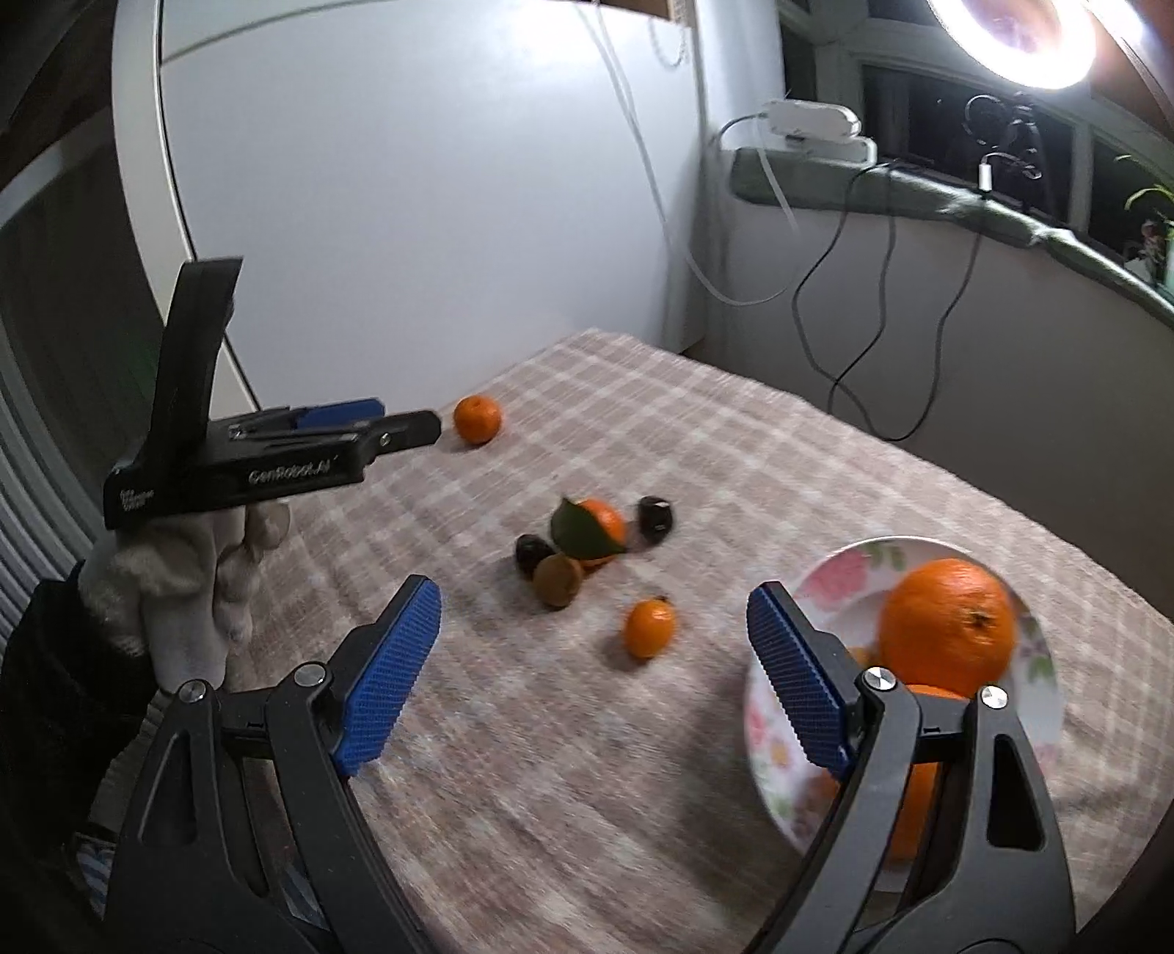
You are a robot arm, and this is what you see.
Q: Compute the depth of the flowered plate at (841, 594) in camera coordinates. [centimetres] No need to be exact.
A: The depth is 19cm.
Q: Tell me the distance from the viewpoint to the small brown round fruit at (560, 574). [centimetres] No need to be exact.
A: Somewhere near 23cm.
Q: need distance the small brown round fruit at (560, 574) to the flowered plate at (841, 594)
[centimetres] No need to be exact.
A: Around 14cm, point to point.
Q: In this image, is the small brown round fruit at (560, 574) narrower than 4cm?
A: yep
